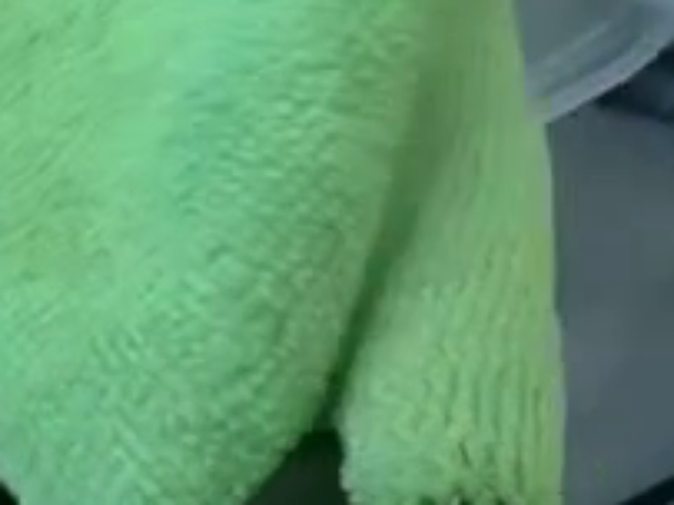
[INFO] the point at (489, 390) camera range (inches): 3.7
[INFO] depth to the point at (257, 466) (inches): 4.0
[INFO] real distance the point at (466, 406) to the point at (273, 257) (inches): 1.0
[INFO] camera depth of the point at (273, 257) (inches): 4.2
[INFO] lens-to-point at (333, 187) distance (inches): 4.2
